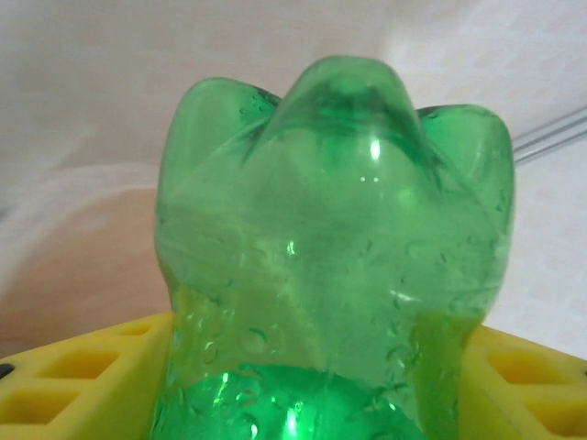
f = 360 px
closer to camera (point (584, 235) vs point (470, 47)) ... Point (470, 47)
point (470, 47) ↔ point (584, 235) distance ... 35 cm
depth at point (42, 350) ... 7 cm
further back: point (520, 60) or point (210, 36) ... Point (520, 60)
